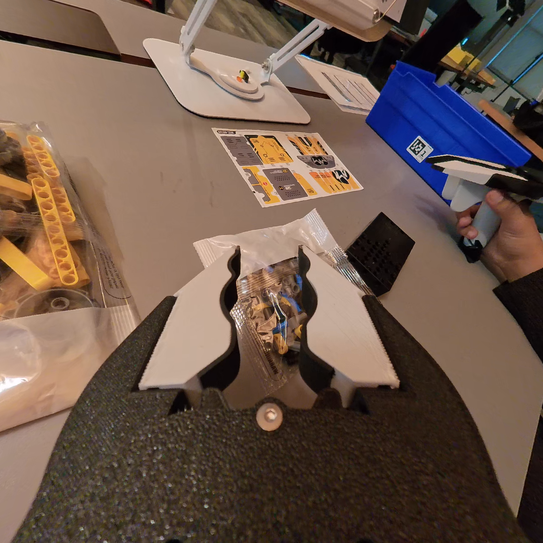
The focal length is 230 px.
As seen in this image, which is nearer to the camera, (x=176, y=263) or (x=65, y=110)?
(x=176, y=263)

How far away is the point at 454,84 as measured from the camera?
343.4 centimetres

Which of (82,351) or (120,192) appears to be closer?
(82,351)

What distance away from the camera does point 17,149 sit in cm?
13.5

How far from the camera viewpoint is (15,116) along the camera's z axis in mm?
186

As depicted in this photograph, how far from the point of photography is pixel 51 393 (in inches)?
4.26

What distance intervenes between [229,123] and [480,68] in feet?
17.06

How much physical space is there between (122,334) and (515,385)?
1.300 ft

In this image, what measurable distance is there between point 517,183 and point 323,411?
1.254ft

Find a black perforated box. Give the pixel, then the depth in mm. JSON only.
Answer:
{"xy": [378, 261], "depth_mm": 236}

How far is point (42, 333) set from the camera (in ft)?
0.36

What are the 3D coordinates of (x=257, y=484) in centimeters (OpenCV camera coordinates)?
(-0.3, 3.9, 4.2)

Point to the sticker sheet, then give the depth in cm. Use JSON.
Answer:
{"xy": [288, 164], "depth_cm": 30.4}

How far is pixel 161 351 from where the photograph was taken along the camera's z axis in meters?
0.07

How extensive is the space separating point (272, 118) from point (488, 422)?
44.5 centimetres

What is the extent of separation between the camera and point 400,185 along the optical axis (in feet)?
1.34

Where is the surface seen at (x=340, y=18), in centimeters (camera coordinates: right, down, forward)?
(7.8, -28.5, 25.7)

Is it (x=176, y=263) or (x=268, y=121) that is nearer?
(x=176, y=263)

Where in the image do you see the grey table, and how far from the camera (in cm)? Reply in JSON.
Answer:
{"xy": [147, 164], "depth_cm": 21.3}

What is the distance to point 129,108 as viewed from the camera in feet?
0.79
